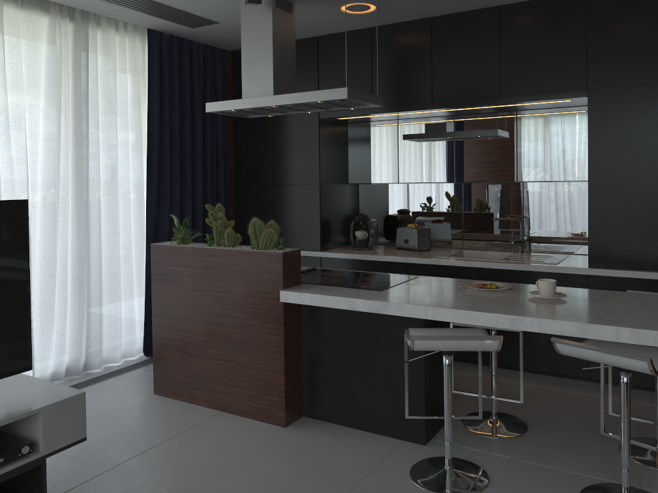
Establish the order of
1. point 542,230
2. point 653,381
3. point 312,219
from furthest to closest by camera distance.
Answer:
point 312,219
point 542,230
point 653,381

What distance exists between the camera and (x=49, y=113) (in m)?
3.79

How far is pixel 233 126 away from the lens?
205 inches

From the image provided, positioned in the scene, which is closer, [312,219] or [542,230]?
[542,230]

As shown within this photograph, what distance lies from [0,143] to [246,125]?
6.80 ft

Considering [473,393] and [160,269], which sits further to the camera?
[160,269]

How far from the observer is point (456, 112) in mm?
4388

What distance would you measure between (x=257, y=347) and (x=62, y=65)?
2.37m

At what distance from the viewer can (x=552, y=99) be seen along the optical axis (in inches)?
148

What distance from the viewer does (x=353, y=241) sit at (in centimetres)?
491

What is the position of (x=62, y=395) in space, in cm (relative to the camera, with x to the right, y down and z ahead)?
(-107, 59, 237)

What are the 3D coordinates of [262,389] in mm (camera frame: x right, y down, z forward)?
(-372, 798, 3311)

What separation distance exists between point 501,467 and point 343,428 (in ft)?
2.81

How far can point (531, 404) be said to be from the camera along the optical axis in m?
3.53

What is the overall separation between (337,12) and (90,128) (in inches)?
77.1

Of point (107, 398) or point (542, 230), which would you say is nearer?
point (107, 398)

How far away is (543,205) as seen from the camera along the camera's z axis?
177 inches

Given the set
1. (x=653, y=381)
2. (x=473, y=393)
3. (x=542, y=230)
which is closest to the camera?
(x=473, y=393)

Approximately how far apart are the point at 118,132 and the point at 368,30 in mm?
2077

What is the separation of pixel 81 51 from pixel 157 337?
6.73 feet

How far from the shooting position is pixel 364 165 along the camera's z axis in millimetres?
5061

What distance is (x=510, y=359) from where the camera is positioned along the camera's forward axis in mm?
4096

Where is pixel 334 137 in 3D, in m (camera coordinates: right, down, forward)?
(0.05, -0.95, 4.92)
